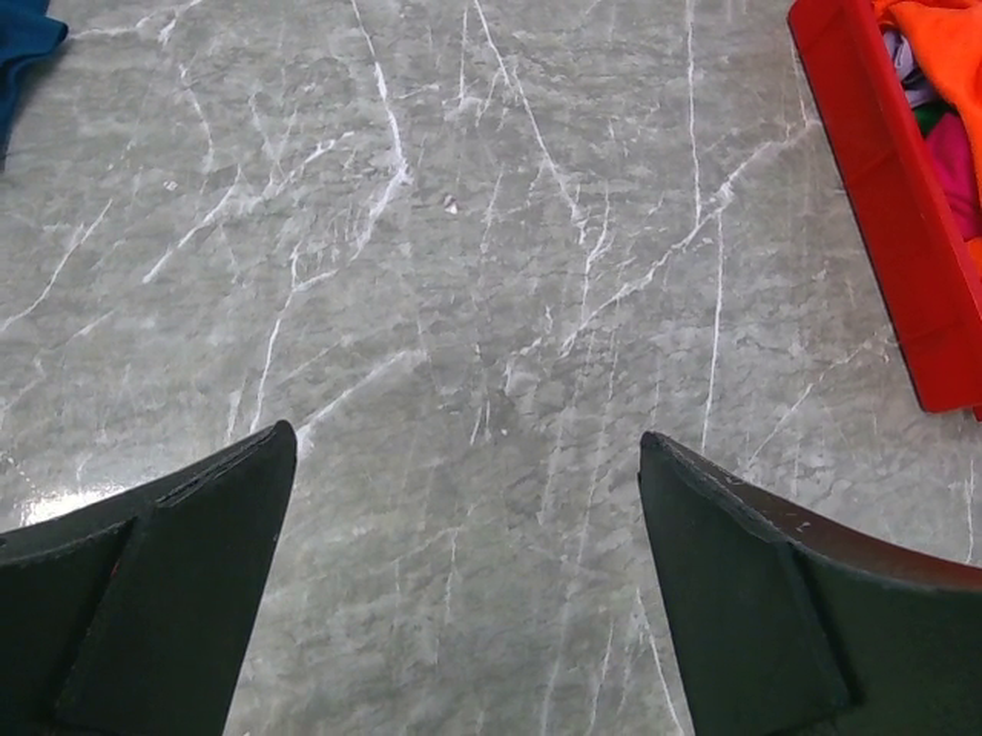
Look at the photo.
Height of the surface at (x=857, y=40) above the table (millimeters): 65
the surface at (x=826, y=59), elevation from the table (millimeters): 28
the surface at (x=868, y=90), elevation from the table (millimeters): 56
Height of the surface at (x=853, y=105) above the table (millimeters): 37
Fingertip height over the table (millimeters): 209
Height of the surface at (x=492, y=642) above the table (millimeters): 0
